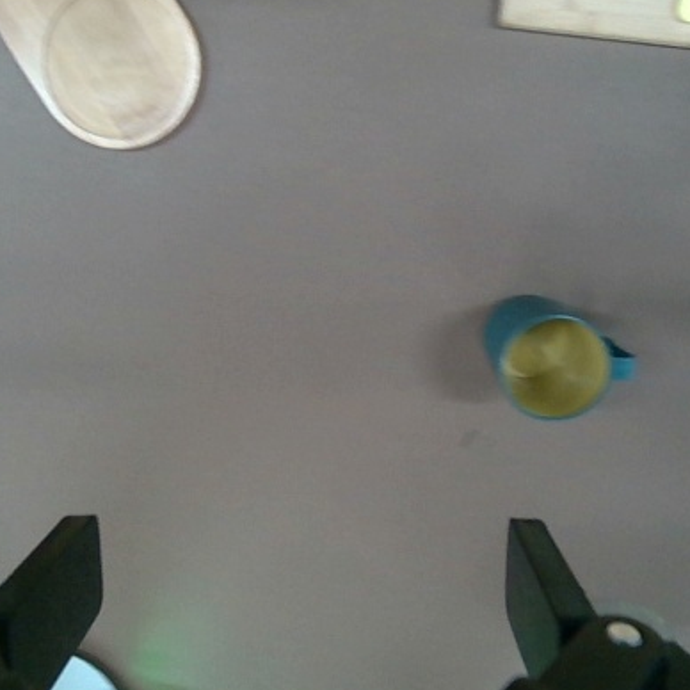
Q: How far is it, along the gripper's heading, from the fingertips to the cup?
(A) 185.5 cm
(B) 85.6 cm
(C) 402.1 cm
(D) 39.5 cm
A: D
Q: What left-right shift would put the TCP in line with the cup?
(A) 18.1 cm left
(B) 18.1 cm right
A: B
